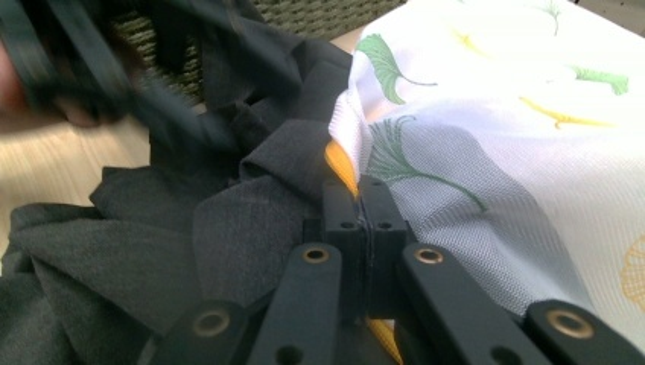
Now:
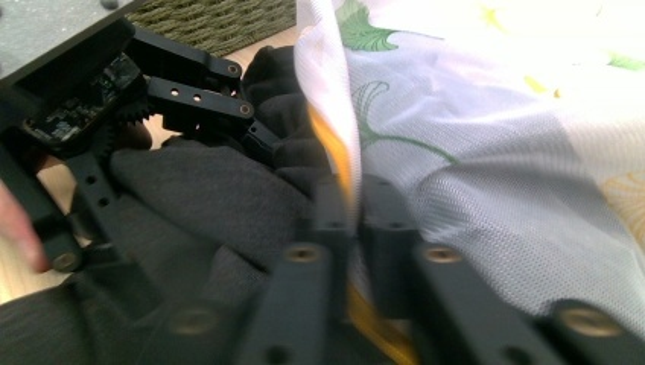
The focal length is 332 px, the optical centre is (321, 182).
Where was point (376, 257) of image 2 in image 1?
moved
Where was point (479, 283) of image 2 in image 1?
on the gripper
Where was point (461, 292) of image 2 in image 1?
on the gripper
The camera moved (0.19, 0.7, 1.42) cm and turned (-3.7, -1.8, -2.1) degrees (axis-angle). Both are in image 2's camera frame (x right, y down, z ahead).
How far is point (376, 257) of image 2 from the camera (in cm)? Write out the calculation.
In image 1: it moved, so can't triangulate
Depth: about 7.5 cm
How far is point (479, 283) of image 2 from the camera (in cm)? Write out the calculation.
In image 1: it moves with the camera, so can't triangulate
Depth: about 5.8 cm
